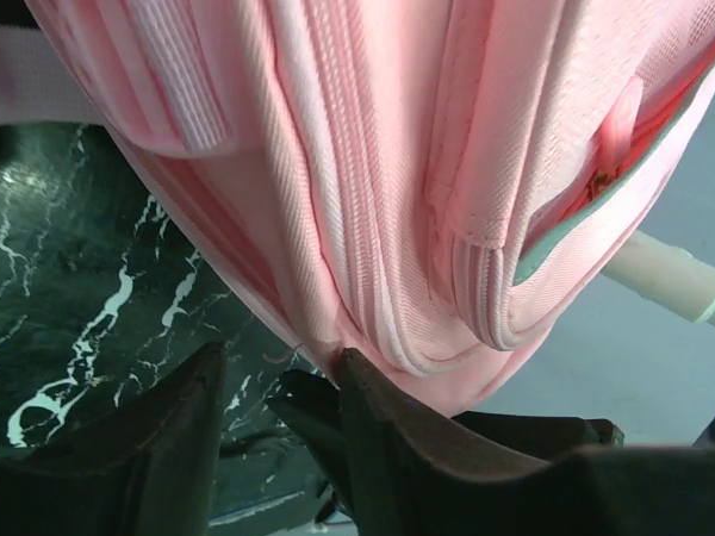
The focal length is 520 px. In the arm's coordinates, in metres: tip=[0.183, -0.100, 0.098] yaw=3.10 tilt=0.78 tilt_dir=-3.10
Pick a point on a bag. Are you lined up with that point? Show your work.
Bag: at (403, 155)
Spot straight below the gripper: (118, 218)
Gap right in the picture ~ 0.032 m
Gap up in the picture ~ 0.055 m
Picture right, in the arm's axes = (cos(yaw), sin(yaw)) = (cos(3.10), sin(3.10)) = (-0.999, 0.042)
Picture up, in the arm's axes = (-sin(yaw), cos(yaw)) = (-0.042, -0.999)
Move = gap right * picture right + gap up * picture up = 0.032 * (-0.999, 0.042) + 0.055 * (-0.042, -0.999) = (-0.034, -0.054) m
Goal = tip + move = (0.183, -0.100) + (-0.034, -0.054) = (0.149, -0.154) m
Distance to move = sqrt((-0.034)**2 + (-0.054)**2) = 0.064 m
Lined up (within 0.02 m)? 0.064 >= 0.02, so no
